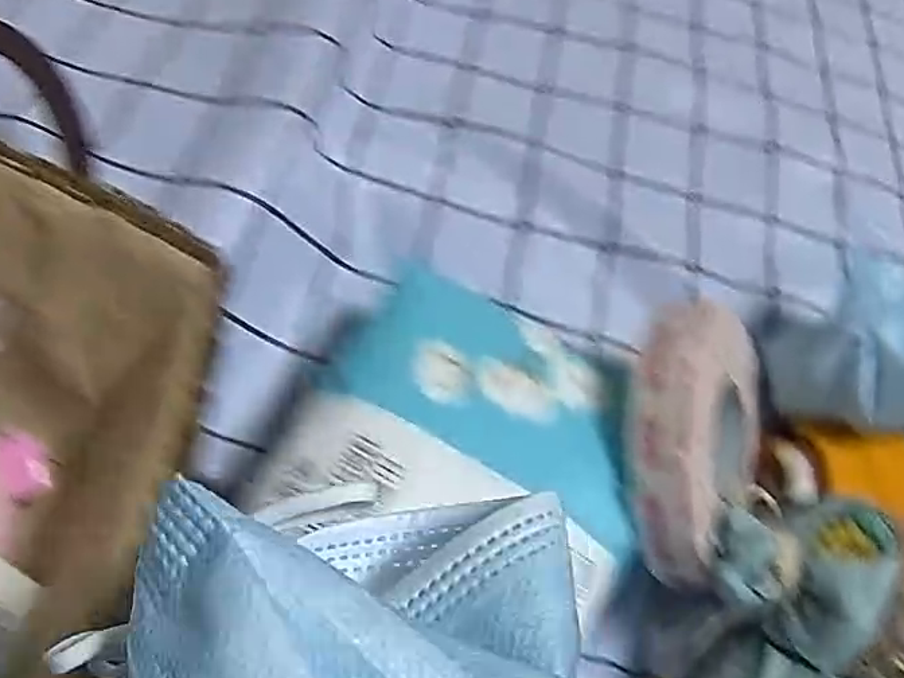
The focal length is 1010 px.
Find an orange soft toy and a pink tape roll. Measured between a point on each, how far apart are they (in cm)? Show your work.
Orange soft toy: at (891, 467), depth ≈ 30.6 cm
Pink tape roll: at (702, 433), depth ≈ 28.0 cm
Offset across the image ≈ 8.0 cm
Depth offset = 30.6 - 28.0 = 2.6 cm
Straight-line distance = sqrt(offset across the image^2 + depth offset^2) = sqrt(8.0^2 + 2.6^2) = 8.4 cm
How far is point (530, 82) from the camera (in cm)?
41.2
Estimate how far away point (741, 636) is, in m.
0.283
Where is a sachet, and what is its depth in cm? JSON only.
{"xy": [864, 581], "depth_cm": 26.0}
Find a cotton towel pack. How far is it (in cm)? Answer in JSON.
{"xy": [460, 406], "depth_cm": 28.7}
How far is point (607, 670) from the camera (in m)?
0.319
